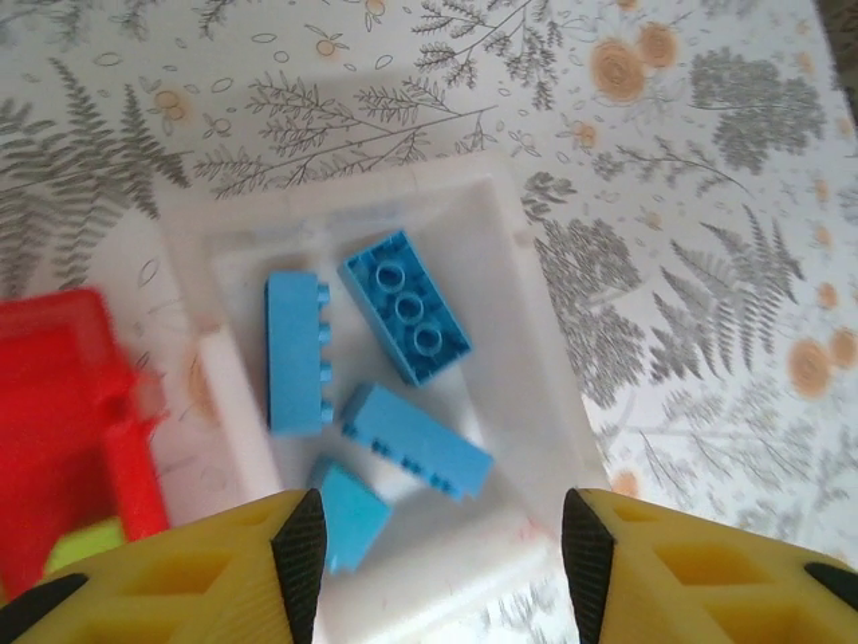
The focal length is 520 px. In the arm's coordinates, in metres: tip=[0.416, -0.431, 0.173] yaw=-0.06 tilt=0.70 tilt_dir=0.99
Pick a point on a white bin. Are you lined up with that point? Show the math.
White bin: pixel (369, 201)
Going straight down, the gripper lands at: (312, 446)
Offset right in the picture ≈ 0.005 m
Offset up in the picture ≈ 0.085 m
Picture right, in the arm's axes = (cos(yaw), sin(yaw)) = (cos(-0.06), sin(-0.06)) = (0.998, -0.060)
Picture up, in the arm's axes = (-sin(yaw), cos(yaw)) = (0.060, 0.998)
Move = offset right * picture right + offset up * picture up = 0.005 * (0.998, -0.060) + 0.085 * (0.060, 0.998) = (0.010, 0.085) m
Target = tip + move = (0.416, -0.431) + (0.010, 0.085) = (0.426, -0.346) m
Length of the move = sqrt(0.010^2 + 0.085^2) = 0.086 m
Lined up (within 0.02 m)? 0.086 >= 0.02, so no
